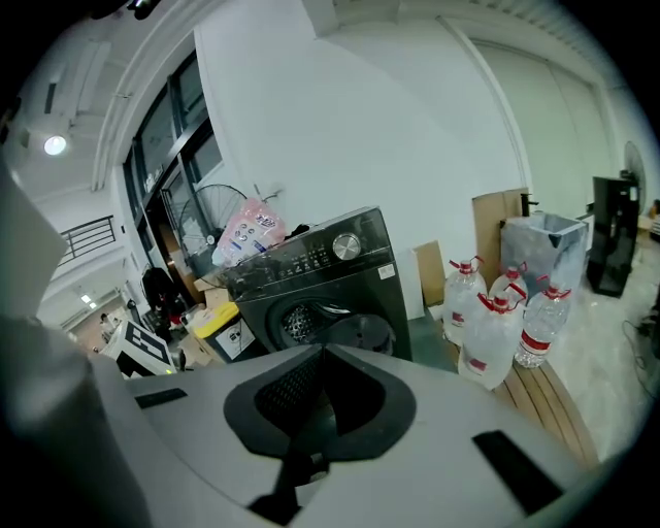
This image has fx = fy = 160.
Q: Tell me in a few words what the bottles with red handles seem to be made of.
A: Clear plastic
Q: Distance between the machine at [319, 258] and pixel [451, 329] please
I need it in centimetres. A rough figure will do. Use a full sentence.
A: The direct distance between the machine at [319, 258] and pixel [451, 329] works out to 97 cm.
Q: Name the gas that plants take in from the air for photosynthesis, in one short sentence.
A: Plants take in carbon dioxide for photosynthesis.
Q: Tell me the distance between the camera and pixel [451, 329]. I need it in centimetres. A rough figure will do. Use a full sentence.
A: The depth of pixel [451, 329] is 78 cm.
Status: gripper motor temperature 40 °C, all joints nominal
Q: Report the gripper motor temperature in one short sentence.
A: The gripper motor temperature is 40 °C.
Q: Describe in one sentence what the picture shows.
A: A wide-angle view of a cluttered white-walled indoor space shows a dark front-loading washing machine, several large bottles with red handles, some cardboard and a bicycle wheel behind.
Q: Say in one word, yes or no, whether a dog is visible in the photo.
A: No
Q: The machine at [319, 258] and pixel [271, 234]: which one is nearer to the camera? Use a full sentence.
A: Looking at the machine at [319, 258] and pixel [271, 234], what sits nearer the lens is the machine at [319, 258].
